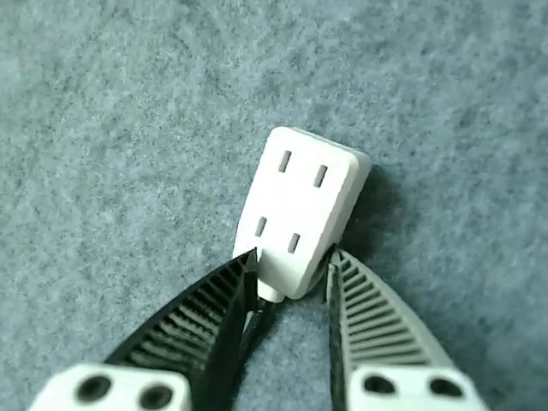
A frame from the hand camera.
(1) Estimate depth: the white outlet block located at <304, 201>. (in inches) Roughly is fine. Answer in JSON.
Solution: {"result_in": 5}
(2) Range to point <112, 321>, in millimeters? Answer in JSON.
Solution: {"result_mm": 160}
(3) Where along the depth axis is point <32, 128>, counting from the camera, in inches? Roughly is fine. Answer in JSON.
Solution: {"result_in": 7}
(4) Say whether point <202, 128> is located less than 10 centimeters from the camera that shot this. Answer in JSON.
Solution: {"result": false}
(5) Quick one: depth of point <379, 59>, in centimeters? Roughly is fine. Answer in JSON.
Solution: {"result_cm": 13}
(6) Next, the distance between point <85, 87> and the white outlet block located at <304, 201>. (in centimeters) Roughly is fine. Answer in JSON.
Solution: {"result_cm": 11}
